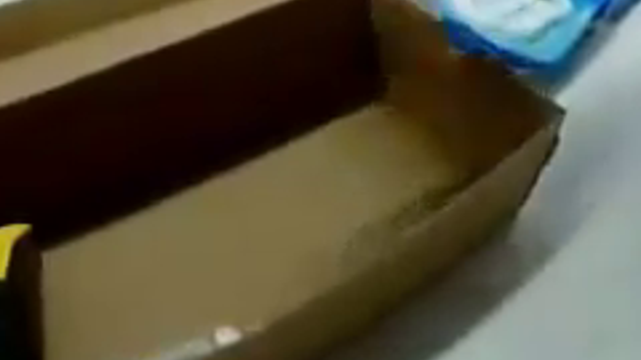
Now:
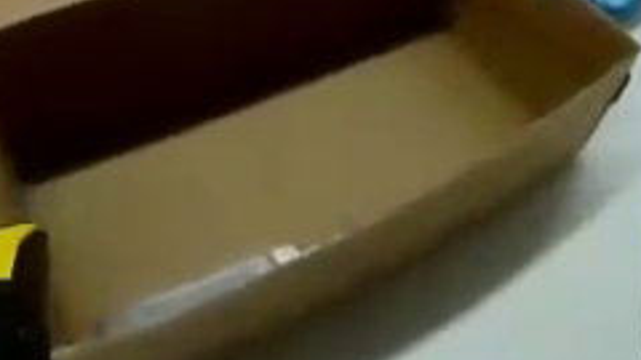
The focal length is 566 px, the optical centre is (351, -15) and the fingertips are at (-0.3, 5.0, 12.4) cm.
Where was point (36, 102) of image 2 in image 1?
out of view
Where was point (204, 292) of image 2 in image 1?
out of view
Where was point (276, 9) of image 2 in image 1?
[209, 93]
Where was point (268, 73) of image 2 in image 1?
[209, 153]
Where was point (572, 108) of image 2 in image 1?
[502, 172]
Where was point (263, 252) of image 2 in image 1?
[207, 334]
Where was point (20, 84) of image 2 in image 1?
out of view
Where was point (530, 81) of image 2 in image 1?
[463, 145]
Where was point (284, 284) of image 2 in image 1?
out of view
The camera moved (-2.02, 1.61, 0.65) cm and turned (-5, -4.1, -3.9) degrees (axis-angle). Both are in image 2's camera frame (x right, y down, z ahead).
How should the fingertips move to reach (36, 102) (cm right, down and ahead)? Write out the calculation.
Same point in image 1: out of view, so can't triangulate
Depth: about 24.5 cm
Right of the camera: about -15.7 cm
Down from the camera: about 5.8 cm
From the fingertips = (right, down, depth) - fingertips = (-15.7, 5.8, 24.5) - (-0.3, 5.0, 12.4) = (-15.4, 0.8, 12.1) cm
Between the fingers? no
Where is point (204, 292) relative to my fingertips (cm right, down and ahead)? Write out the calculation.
Same point in image 1: out of view, so can't triangulate
Depth: about 19.8 cm
Right of the camera: about -5.9 cm
Down from the camera: about 12.4 cm
From the fingertips = (right, down, depth) - fingertips = (-5.9, 12.4, 19.8) - (-0.3, 5.0, 12.4) = (-5.6, 7.4, 7.4) cm
Between the fingers? no
